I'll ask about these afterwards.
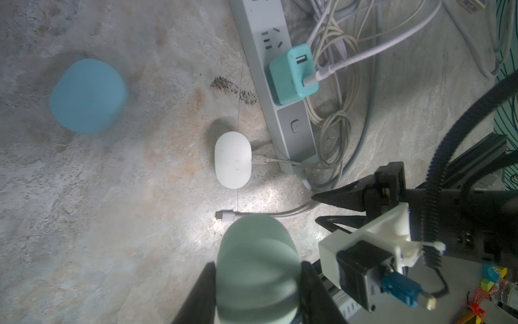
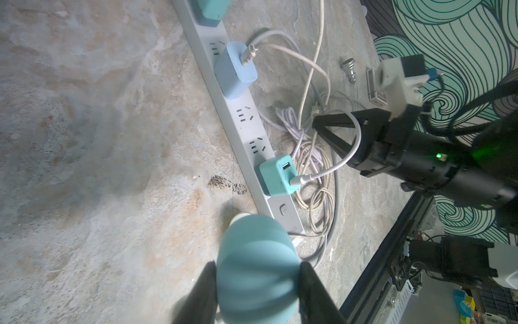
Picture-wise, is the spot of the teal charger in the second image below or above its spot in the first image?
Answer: below
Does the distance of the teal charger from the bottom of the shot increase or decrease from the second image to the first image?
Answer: increase
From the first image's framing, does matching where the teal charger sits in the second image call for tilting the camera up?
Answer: yes
